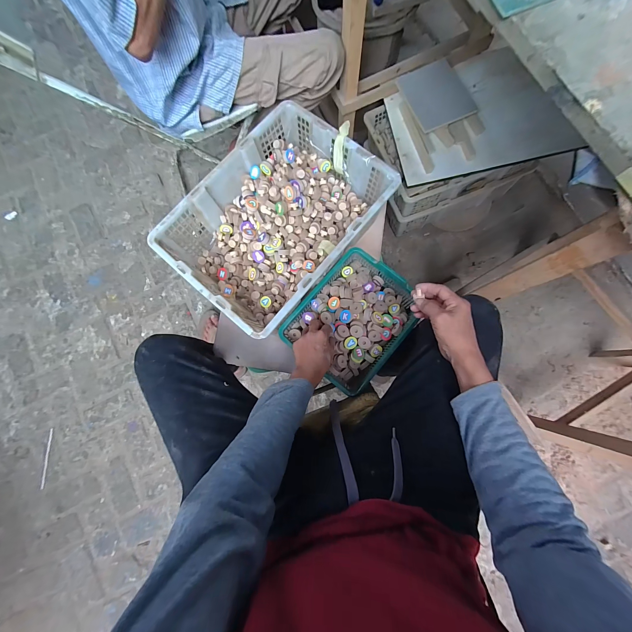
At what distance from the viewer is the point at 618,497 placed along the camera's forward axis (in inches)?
33.74

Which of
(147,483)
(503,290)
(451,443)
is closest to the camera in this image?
(451,443)

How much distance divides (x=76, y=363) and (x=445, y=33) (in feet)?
6.559

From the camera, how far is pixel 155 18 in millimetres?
464

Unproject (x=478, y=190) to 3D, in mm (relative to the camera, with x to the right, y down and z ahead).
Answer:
(543, -421, 889)

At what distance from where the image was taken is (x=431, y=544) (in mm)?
331

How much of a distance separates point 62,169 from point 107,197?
0.810 ft

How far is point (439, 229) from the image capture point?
3.446 ft

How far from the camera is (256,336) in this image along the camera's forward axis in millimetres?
533

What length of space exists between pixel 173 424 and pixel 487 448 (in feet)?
1.511

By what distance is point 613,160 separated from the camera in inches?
10.08

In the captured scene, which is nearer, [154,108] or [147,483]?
[154,108]

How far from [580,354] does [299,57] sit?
4.116 ft

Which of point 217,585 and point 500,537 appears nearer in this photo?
point 217,585

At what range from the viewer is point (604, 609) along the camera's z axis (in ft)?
0.726

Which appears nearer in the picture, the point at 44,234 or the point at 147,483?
the point at 147,483

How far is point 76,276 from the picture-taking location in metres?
1.102

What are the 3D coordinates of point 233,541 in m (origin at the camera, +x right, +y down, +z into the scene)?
(-0.077, 0.210, 0.248)

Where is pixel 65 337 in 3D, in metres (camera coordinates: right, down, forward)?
(-0.991, 0.086, 1.052)

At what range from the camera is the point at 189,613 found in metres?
0.189

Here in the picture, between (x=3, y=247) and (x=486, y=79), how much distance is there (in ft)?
6.173

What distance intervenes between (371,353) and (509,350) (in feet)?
2.240

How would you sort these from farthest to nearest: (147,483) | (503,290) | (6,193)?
(6,193), (147,483), (503,290)
